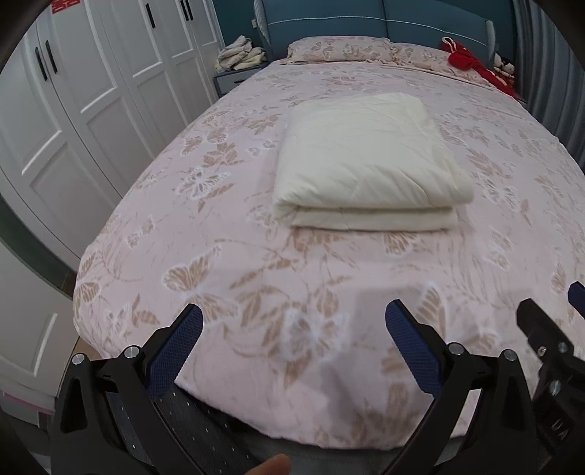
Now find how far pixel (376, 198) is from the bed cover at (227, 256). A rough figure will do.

21 centimeters

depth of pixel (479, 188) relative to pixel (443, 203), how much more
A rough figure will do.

8 centimeters

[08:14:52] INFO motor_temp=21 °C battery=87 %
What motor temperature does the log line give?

21 °C

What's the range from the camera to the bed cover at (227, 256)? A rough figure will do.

30 centimeters

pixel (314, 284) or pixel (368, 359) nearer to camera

pixel (368, 359)

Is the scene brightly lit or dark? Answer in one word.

Bright

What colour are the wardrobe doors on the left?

White

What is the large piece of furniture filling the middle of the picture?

It is a bed.

